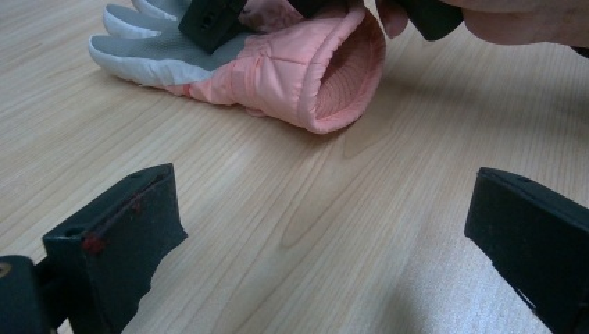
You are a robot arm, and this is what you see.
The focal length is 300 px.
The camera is 12.2 cm above the table.
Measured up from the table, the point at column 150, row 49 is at 2.5 cm.
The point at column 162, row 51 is 2.6 cm above the table.
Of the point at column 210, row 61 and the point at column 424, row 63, the point at column 424, row 63 is lower.
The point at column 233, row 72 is 2.7 cm above the table.
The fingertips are 2.9 cm off the table.
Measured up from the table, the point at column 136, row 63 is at 2.0 cm.
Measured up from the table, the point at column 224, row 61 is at 2.7 cm.
